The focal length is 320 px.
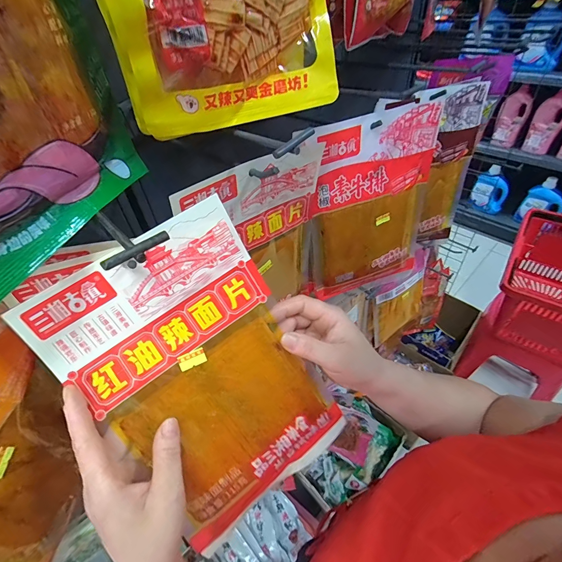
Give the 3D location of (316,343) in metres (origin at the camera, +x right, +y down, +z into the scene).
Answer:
(0.033, 0.058, 0.299)

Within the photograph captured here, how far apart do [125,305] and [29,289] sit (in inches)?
2.66

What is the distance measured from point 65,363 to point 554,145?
7.286 ft

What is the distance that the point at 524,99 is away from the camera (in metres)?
1.58

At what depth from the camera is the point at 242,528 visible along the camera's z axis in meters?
0.86

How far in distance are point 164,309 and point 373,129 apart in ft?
0.99

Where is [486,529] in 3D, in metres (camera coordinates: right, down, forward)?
(0.132, 0.160, 0.215)

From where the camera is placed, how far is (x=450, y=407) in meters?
0.34

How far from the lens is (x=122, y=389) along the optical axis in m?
0.25

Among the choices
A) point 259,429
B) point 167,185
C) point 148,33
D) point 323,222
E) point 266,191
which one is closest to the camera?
point 148,33

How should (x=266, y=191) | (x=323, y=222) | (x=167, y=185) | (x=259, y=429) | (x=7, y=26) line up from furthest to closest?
(x=167, y=185), (x=323, y=222), (x=266, y=191), (x=259, y=429), (x=7, y=26)

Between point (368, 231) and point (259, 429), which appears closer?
point (259, 429)

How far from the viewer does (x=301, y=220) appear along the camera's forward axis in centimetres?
39.7

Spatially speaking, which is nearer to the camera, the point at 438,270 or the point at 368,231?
the point at 368,231

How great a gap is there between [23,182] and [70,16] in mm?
117

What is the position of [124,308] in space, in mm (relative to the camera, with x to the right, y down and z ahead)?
(-125, 22, 249)

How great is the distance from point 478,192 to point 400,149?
1.88 meters

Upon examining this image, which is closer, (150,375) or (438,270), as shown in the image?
(150,375)

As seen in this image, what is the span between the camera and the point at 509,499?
223mm

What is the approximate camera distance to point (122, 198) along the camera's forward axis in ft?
1.66

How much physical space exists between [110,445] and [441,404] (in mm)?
314

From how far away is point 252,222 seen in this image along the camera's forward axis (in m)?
0.34

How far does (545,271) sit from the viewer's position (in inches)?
45.54
